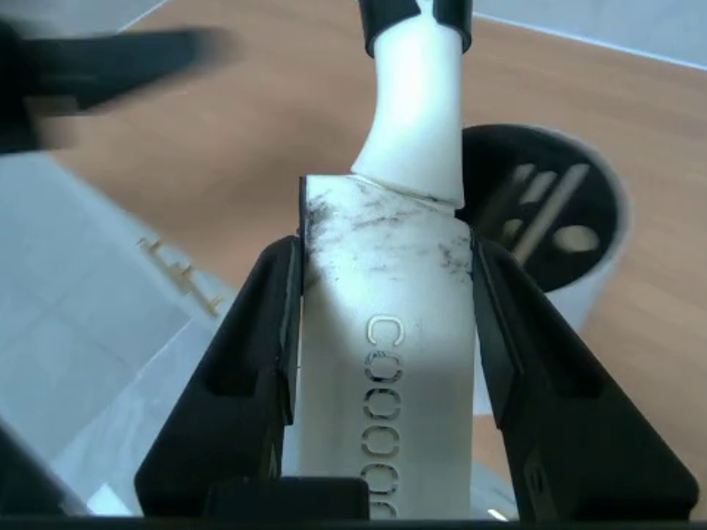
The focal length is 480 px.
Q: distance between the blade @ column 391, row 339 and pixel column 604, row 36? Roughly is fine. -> 73 cm
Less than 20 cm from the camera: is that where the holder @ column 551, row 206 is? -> No
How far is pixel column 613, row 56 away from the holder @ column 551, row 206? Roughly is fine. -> 50 cm
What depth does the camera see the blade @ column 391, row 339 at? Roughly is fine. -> 12 cm
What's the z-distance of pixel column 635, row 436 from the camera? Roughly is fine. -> 8 cm
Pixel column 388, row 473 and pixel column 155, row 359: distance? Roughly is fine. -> 141 cm
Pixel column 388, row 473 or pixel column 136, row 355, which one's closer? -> Pixel column 388, row 473
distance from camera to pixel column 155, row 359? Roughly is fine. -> 139 cm
